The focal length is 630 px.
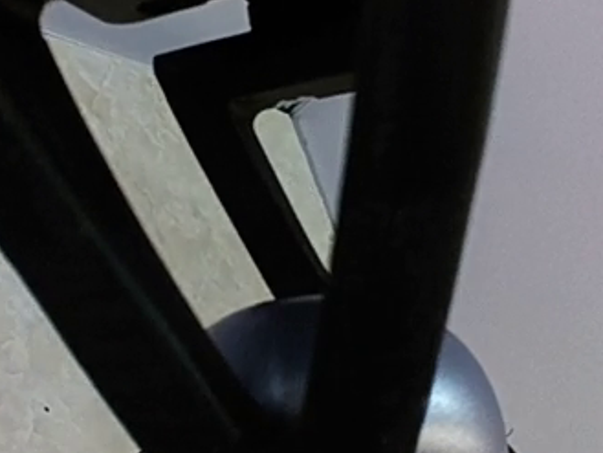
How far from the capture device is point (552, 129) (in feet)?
1.899

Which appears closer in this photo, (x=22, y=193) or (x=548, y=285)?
(x=22, y=193)

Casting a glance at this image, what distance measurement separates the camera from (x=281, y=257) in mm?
121

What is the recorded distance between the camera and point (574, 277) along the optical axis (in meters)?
0.550

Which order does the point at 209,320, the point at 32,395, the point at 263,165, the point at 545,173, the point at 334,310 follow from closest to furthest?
the point at 334,310
the point at 263,165
the point at 32,395
the point at 209,320
the point at 545,173

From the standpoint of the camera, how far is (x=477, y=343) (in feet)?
2.001

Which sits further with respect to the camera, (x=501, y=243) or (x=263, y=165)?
(x=501, y=243)

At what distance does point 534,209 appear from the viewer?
58.5 centimetres

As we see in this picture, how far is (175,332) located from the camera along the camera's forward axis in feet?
0.169

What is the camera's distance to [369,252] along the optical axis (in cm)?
4.4

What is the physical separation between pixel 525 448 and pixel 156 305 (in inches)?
23.48

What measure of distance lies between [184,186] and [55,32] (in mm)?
197

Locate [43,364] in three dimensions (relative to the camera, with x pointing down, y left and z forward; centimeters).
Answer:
(9.0, 16.4, 37.1)

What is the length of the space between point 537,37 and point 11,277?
0.537 meters

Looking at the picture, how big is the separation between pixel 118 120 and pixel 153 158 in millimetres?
47

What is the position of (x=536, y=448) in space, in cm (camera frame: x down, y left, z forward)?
(21.9, -22.3, 55.2)

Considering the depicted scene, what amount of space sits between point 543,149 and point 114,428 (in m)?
0.460

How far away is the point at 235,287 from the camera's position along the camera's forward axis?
0.542 metres

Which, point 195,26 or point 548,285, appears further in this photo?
point 195,26

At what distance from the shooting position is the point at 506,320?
0.592m

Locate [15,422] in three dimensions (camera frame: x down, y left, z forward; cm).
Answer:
(12.0, 17.0, 33.7)

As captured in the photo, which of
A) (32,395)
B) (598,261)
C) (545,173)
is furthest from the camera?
(545,173)
